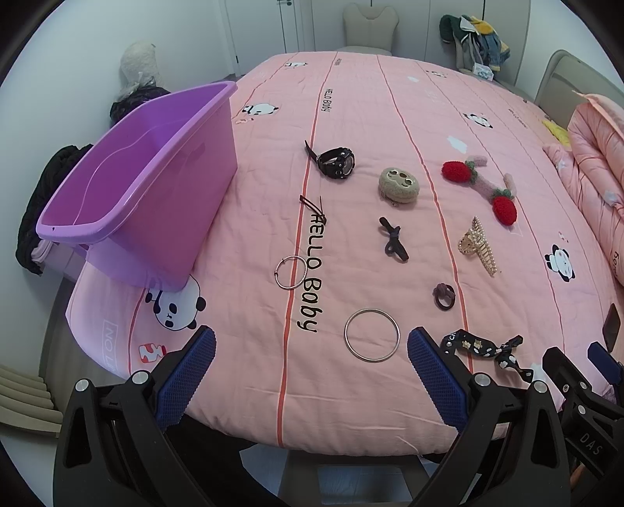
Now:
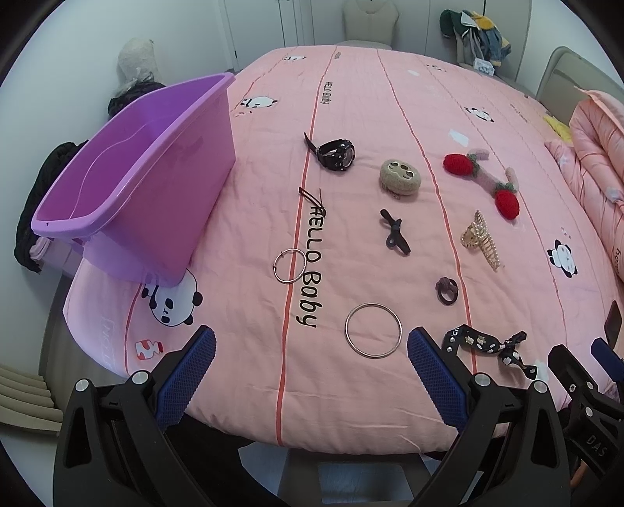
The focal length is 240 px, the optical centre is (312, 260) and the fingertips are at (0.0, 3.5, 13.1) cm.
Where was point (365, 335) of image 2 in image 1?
[364, 339]
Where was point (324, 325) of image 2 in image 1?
[324, 330]
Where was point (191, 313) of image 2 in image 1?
[195, 318]
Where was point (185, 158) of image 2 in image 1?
[188, 164]
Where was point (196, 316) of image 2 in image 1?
[199, 320]
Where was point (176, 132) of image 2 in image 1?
[182, 140]
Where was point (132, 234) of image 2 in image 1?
[137, 240]
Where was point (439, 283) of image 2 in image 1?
[437, 289]
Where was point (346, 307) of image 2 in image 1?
[346, 313]
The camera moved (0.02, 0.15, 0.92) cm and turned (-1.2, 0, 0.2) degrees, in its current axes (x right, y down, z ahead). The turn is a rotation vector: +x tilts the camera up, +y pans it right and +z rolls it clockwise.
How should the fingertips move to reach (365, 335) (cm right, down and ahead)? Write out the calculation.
In image 1: (364, 339)
Lens distortion: small
Without the rotation = (364, 339) rotated by (1.2, 0, -0.2) degrees = (364, 333)
Parallax in y = 333 - 335 = -2 px, too small to triangulate
Estimated depth ≈ 27.7 cm
Right of the camera ≈ 6.4 cm
Down from the camera ≈ 9.0 cm
Offset = (right, down, depth) - fingertips = (6.4, 9.0, 27.7) - (0.0, 3.5, 13.1) = (6.4, 5.5, 14.6) cm
Would the fingertips close on that exact spot? no
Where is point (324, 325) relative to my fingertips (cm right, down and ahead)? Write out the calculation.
In image 1: (324, 330)
Lens distortion: small
Without the rotation = (324, 330) rotated by (1.2, 0, -0.2) degrees = (324, 325)
Parallax in x = 324 - 324 = 0 px, too small to triangulate
Estimated depth ≈ 28.5 cm
Right of the camera ≈ 1.4 cm
Down from the camera ≈ 7.9 cm
Offset = (right, down, depth) - fingertips = (1.4, 7.9, 28.5) - (0.0, 3.5, 13.1) = (1.4, 4.4, 15.4) cm
Would the fingertips close on that exact spot? no
